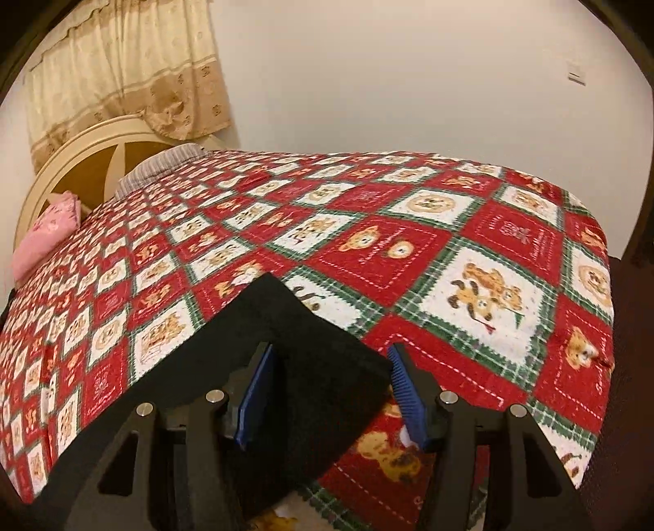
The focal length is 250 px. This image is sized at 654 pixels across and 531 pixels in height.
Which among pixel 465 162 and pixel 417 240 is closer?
pixel 417 240

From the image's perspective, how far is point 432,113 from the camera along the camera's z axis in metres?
0.833

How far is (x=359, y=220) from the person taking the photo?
26.4 cm

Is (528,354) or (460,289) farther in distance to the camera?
(460,289)

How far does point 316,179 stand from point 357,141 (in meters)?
0.916

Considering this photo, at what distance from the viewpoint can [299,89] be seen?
1.229 meters

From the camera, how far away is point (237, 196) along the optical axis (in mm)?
510

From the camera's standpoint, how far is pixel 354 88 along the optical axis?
1001 mm

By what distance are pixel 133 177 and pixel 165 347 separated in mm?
1375

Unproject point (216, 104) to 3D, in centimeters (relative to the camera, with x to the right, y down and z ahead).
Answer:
(-77.4, -120.5, 126.9)

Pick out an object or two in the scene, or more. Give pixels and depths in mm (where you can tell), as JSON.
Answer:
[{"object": "pink blanket", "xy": [44, 233]}, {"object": "pants", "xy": [285, 347]}, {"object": "quilt", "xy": [408, 228], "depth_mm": 225}]

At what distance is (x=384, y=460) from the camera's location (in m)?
0.091

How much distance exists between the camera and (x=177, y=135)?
1196 mm

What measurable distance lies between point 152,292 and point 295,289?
227 mm

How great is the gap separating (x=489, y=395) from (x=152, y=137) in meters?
1.847

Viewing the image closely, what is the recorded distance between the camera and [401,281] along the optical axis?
17.2 cm

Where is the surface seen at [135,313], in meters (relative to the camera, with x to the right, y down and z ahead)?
(-0.241, 0.040, 0.242)
